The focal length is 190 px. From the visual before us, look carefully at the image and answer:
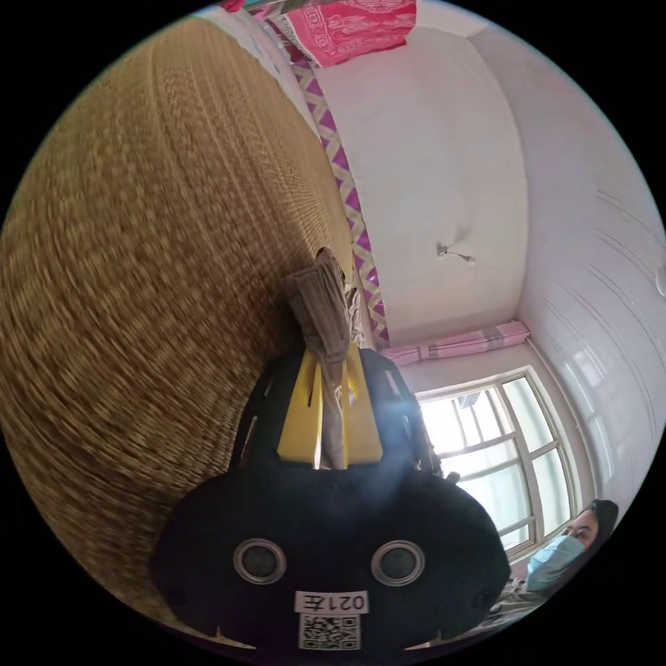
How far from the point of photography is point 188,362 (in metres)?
0.117

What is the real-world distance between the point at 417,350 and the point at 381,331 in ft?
2.330

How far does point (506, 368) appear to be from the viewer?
243.0cm

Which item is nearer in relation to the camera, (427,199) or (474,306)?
(427,199)

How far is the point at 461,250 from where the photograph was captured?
220.9 centimetres

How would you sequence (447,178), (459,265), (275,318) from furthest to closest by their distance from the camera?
(459,265)
(447,178)
(275,318)

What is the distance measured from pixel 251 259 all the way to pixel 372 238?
248.8 centimetres

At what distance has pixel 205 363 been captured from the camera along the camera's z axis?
133 millimetres

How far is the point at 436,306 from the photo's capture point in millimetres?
2882

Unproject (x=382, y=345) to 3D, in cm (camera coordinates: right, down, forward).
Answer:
(87.7, 9.4, 353.9)

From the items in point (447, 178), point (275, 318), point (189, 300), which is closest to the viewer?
point (189, 300)

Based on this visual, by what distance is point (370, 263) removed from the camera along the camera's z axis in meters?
2.537

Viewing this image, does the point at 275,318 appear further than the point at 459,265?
No

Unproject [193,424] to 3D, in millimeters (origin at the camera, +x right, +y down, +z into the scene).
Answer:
(-100, 60, 111)

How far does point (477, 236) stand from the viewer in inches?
80.03

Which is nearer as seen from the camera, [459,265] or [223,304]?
[223,304]

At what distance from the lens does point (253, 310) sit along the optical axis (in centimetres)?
20.6

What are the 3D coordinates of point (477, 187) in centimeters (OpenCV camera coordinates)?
(176.8, -188.1, 158.2)

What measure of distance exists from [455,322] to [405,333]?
91.7 centimetres

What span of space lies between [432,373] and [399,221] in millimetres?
2305

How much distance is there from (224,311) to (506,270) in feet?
12.031

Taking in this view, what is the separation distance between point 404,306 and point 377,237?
1180 millimetres

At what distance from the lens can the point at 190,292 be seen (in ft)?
0.404
